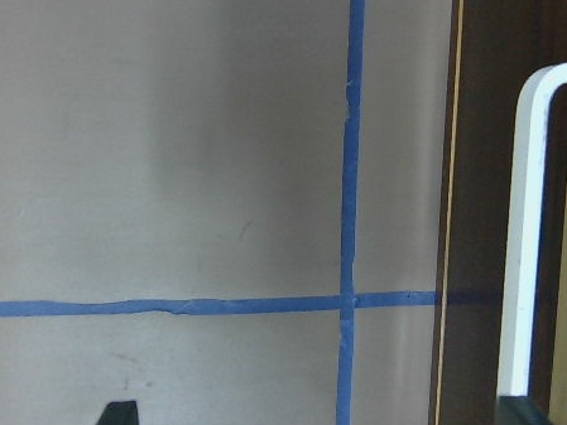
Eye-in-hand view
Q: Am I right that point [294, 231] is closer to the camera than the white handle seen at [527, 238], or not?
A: Nope
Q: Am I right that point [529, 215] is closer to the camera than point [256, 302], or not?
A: Yep
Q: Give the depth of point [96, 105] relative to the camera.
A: 360 millimeters
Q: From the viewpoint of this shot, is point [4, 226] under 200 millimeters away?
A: Nope
